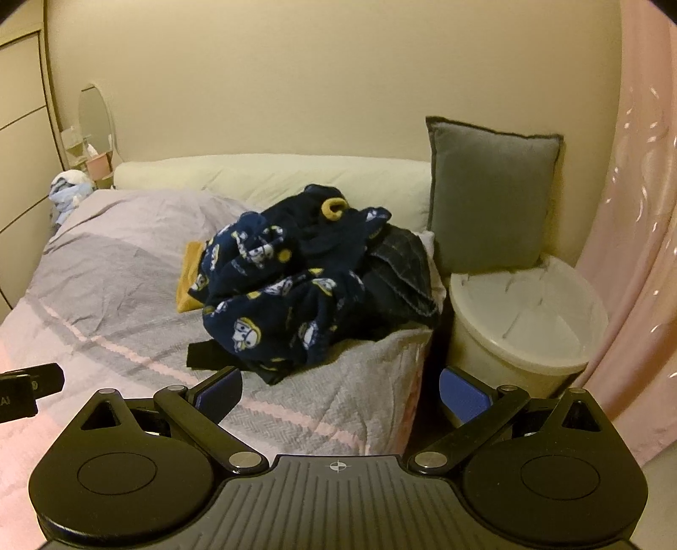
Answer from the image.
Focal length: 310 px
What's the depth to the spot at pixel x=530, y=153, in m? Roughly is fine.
0.67 m

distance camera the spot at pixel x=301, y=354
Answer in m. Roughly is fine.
0.58 m

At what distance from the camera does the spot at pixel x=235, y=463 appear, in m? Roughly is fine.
0.06 m

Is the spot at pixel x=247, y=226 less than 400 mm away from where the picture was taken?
no

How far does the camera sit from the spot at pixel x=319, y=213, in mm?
725 mm

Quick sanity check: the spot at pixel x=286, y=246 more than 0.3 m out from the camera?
yes

